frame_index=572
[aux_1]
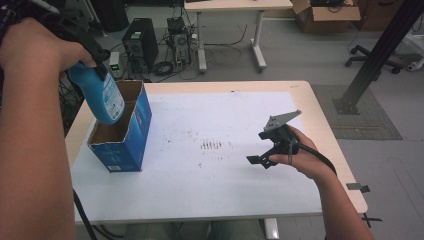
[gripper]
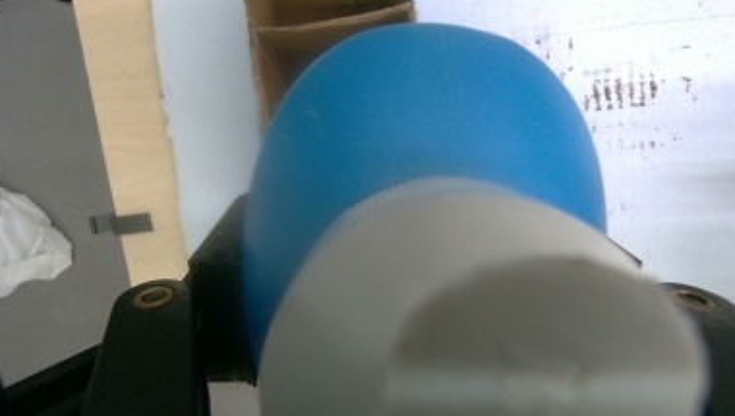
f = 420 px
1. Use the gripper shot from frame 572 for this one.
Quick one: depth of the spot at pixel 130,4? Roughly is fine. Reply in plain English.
It's 40 cm away.
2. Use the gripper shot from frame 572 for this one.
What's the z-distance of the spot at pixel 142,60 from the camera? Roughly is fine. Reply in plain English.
The depth is 41 cm.
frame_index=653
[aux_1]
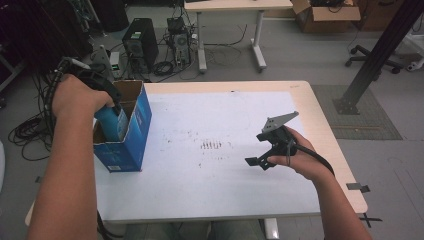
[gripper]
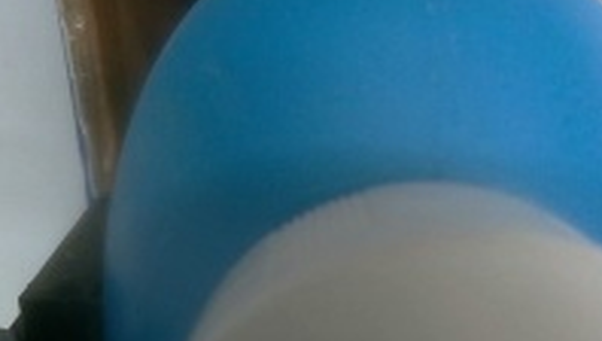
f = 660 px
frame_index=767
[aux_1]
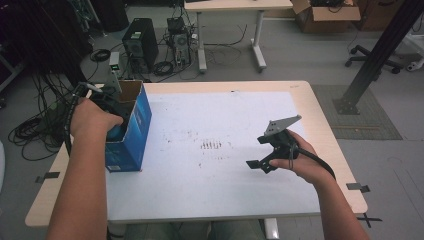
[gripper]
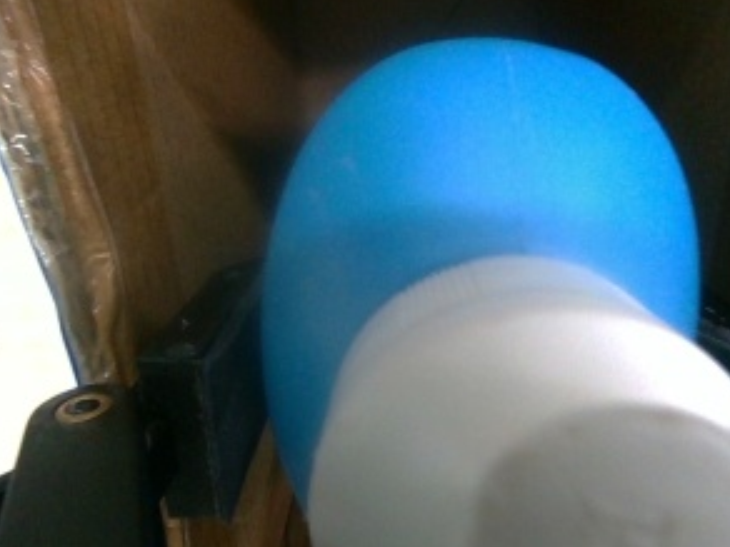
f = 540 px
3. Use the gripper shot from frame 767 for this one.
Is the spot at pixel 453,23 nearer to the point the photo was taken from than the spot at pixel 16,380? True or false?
True.
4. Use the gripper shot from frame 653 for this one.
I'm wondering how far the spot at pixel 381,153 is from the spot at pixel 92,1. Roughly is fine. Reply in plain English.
I'd say 8 cm.
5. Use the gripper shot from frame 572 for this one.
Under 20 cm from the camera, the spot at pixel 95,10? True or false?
False.
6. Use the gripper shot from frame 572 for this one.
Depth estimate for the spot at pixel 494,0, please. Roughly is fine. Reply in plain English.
Somewhere near 40 cm.
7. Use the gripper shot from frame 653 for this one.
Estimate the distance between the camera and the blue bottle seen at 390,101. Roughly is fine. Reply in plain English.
Roughly 8 cm.
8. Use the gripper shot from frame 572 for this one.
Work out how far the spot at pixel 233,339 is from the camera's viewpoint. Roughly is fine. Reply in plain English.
Looks like 9 cm.
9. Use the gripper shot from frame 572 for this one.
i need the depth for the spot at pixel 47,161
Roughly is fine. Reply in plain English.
The camera is 107 cm from the spot at pixel 47,161.
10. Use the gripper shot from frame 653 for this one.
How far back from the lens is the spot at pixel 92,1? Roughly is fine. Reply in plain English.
About 13 cm from the camera.
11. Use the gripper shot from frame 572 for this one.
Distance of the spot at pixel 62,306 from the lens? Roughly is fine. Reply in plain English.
Roughly 114 cm from the viewpoint.
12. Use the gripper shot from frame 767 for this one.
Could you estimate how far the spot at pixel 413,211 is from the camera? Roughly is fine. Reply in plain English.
7 cm, roughly.
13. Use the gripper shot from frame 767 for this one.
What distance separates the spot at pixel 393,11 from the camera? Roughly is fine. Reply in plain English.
The spot at pixel 393,11 sits about 20 cm away.
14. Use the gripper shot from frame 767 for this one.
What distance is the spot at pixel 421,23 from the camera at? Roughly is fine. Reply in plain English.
That's 20 cm.
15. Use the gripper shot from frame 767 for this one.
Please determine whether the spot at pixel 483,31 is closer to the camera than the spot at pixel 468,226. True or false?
False.
